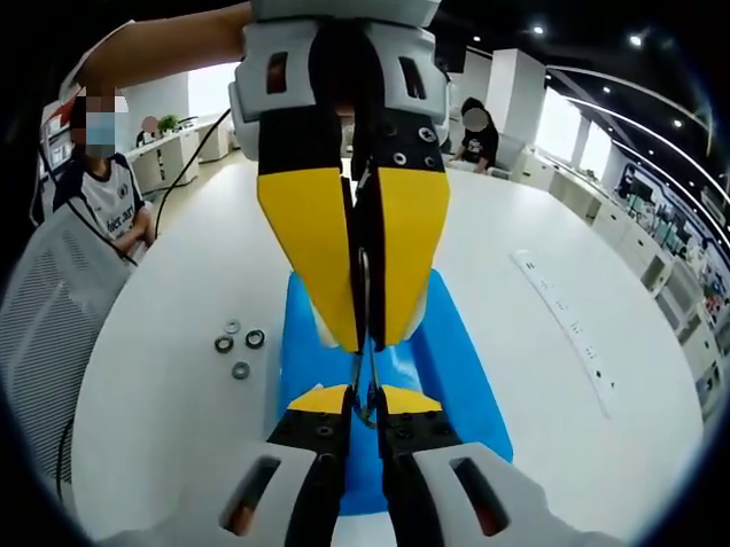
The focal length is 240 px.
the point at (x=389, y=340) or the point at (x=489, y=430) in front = point at (x=389, y=340)
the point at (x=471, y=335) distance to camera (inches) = 8.5
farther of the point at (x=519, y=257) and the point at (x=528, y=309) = point at (x=519, y=257)
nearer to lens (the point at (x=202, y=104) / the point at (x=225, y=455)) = point at (x=225, y=455)
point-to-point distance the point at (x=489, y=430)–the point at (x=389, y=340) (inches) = 4.2
